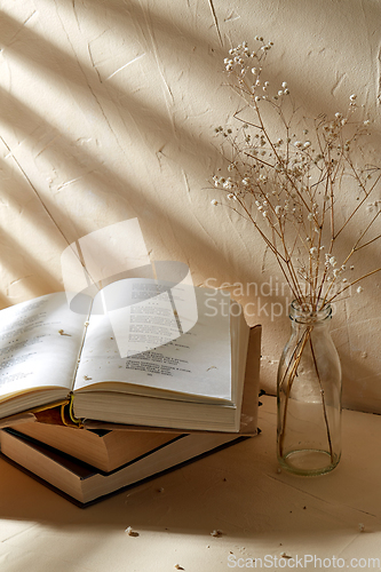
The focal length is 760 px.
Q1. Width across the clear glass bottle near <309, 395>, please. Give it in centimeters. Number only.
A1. 5

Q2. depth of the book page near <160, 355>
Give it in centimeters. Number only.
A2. 65

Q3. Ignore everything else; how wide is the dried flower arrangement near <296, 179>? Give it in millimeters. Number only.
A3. 156

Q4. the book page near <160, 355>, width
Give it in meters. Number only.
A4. 0.13

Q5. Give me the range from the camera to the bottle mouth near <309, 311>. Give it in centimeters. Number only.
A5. 63

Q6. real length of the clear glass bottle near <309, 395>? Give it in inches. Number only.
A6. 6

